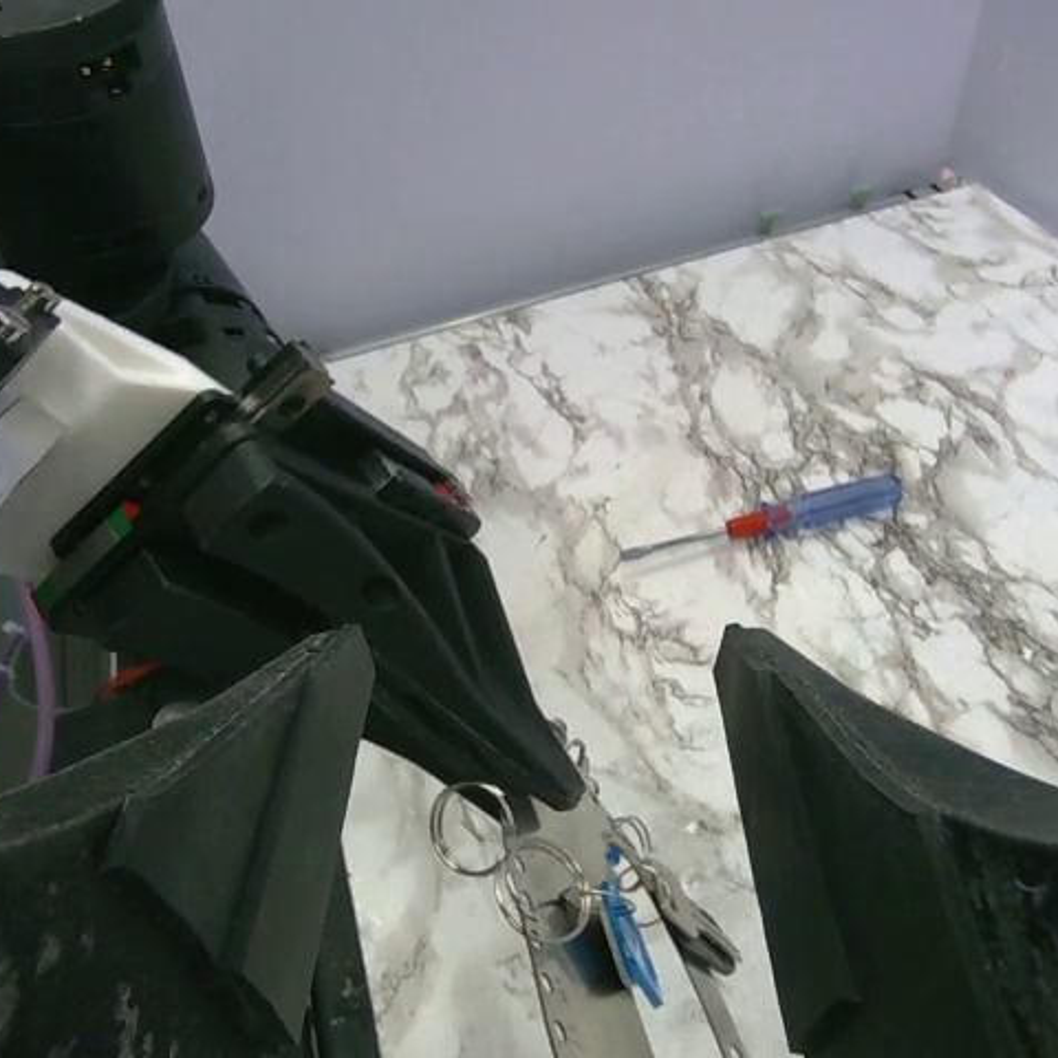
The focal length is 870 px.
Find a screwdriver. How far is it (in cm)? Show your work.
Position in the image: (823, 508)
Endpoints: (622, 557), (903, 489)
Size in pixels = sqrt((903 - 622)^2 + (557 - 489)^2) = 289 px
Actual size ≈ 19.0 cm
Distance = focal length * actual size / size in pixels = 870 * 19.0 / 289 = 57.2 cm
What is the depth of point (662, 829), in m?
0.448
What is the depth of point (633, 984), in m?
0.204
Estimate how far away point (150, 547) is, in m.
0.177
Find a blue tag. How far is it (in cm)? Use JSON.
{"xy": [627, 935], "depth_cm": 20.3}
